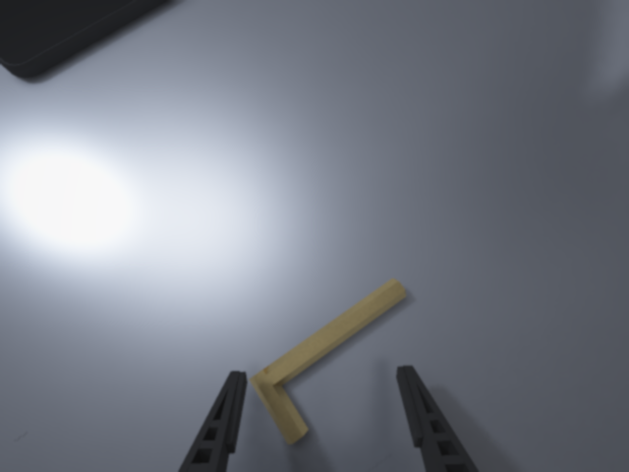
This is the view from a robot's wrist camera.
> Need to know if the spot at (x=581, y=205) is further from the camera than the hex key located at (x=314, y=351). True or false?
True
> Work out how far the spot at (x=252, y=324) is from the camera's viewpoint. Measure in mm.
About 147 mm
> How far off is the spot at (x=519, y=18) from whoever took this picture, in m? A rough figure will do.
About 0.19 m
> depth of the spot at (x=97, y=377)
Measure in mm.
About 141 mm
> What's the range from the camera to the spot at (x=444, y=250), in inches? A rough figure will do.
About 6 in
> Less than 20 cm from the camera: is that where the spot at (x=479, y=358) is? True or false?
True
